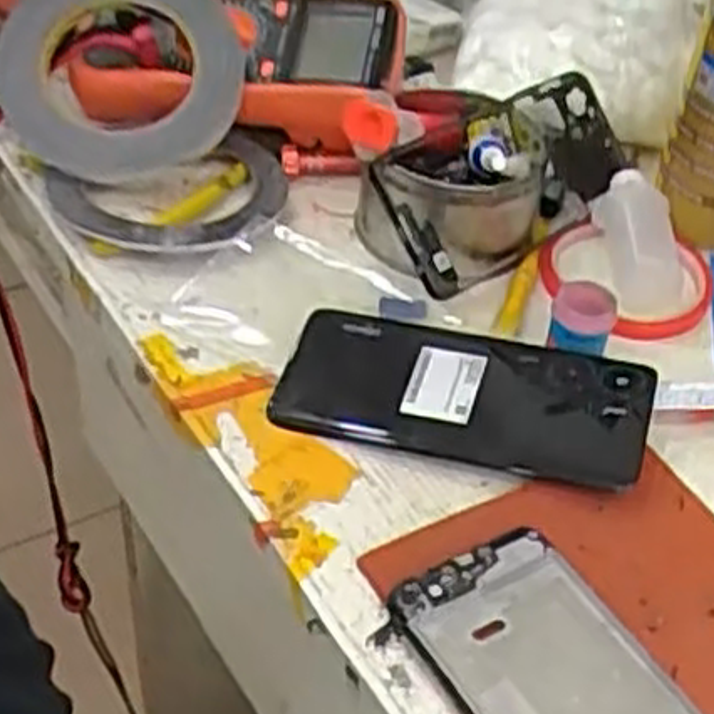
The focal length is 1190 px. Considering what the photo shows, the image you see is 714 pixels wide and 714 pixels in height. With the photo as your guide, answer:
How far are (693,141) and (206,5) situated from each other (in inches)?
10.76

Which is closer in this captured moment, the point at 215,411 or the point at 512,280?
the point at 215,411

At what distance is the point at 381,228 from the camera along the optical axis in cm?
61.3

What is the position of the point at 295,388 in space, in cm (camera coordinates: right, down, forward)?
(-2.7, 1.4, 53.4)

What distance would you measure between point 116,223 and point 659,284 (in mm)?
277

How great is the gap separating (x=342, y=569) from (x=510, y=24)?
0.394 m

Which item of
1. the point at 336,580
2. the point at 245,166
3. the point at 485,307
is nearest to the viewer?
the point at 336,580

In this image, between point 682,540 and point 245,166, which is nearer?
point 682,540

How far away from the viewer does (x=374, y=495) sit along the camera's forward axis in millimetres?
501

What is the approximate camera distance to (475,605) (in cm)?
44.9

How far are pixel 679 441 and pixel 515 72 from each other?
0.889ft

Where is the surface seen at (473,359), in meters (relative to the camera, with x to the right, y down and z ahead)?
(0.053, 0.001, 0.538)

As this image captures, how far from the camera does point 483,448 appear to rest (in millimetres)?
514

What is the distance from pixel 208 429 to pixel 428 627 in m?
0.139

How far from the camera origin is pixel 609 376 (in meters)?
0.531

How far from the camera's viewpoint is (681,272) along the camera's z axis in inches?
24.32

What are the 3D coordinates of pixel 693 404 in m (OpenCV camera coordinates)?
(0.157, 0.022, 0.544)

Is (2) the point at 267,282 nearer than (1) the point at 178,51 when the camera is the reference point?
Yes

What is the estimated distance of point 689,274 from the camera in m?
0.623

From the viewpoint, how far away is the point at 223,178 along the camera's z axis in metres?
0.658

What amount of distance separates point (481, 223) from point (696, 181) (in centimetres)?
12.8

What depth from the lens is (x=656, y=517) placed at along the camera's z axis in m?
0.496

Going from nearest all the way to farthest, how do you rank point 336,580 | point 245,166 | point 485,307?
point 336,580 → point 485,307 → point 245,166
